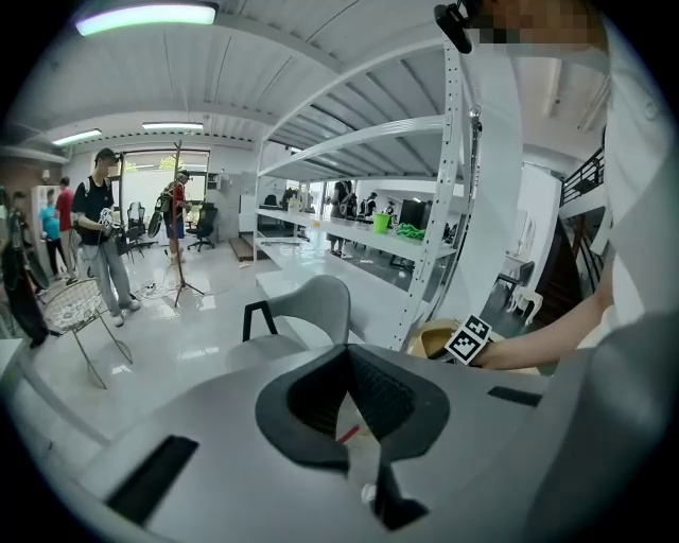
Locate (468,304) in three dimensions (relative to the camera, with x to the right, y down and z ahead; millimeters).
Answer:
(683, 203, 709)

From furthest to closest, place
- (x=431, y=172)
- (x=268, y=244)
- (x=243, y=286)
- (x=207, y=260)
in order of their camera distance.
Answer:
(x=207, y=260) > (x=243, y=286) > (x=268, y=244) > (x=431, y=172)

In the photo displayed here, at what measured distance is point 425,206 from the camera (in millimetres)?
2502

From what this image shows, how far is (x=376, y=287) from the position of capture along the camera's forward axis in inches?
44.51

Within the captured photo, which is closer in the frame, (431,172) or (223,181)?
(431,172)

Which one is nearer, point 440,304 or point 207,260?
point 440,304

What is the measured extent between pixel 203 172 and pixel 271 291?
3.854 metres

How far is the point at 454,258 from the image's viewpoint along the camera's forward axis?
857 mm

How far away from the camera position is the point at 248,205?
3883 millimetres

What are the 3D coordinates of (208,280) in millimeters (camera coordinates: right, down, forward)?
(-1940, 199, 1954)

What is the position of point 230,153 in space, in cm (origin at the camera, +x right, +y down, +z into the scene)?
(-283.0, -294.4, 311.2)

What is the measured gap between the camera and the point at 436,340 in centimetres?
53.2

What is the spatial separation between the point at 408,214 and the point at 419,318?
2345 mm

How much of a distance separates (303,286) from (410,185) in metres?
5.385

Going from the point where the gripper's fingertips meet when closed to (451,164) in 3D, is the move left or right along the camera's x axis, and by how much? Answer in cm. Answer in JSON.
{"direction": "right", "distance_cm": 30.6}

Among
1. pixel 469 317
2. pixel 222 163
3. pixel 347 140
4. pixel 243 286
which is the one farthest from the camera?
pixel 222 163

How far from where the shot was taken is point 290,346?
758 millimetres

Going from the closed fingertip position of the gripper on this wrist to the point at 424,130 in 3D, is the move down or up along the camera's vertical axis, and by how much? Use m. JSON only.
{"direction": "up", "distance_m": 0.497}

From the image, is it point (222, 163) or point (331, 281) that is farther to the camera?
point (222, 163)

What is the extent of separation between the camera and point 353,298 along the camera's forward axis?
37.34 inches

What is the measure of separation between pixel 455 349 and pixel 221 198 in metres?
4.838

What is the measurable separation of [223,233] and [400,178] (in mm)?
4381

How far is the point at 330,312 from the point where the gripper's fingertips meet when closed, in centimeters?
64.0

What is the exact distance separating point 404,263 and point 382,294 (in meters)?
2.495

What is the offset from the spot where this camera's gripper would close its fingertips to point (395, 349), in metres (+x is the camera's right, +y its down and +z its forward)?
(0.206, 0.270, 0.457)

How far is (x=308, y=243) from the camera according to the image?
1982 millimetres

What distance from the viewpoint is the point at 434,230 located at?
42.7 centimetres
